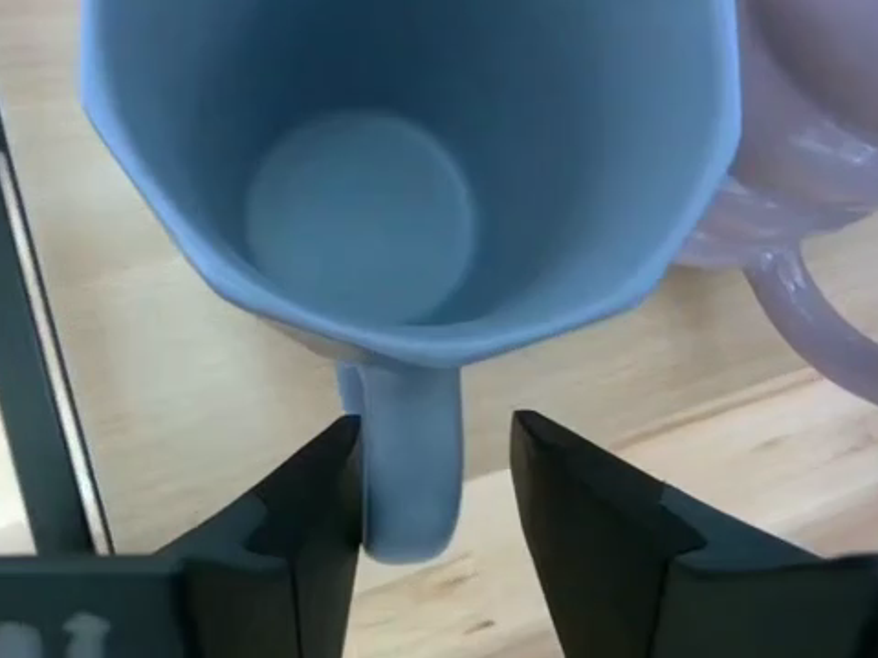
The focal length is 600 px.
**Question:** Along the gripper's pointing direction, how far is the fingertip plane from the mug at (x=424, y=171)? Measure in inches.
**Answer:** Around 1.6 inches forward.

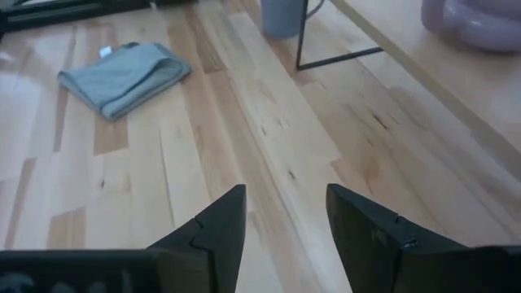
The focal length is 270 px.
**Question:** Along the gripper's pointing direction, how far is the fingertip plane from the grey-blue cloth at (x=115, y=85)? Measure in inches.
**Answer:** Around 12.9 inches forward.

